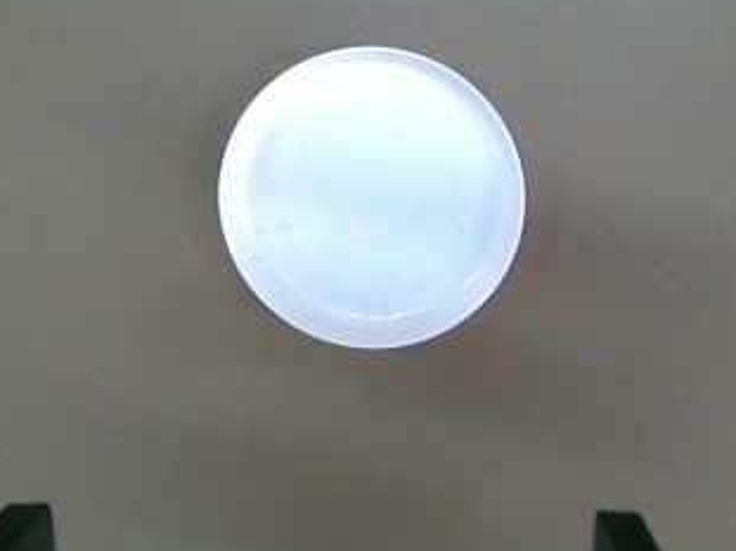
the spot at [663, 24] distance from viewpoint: 524 millimeters
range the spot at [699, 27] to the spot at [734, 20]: 21 millimeters
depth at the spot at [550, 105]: 542 millimeters
